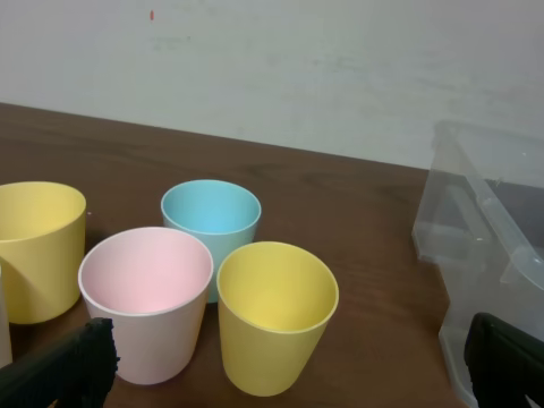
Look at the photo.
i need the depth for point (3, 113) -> About 22.6 inches
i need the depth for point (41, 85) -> About 23.0 inches
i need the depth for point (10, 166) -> About 18.0 inches
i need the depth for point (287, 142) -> About 23.8 inches
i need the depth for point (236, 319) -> About 7.9 inches
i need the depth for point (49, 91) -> About 23.1 inches
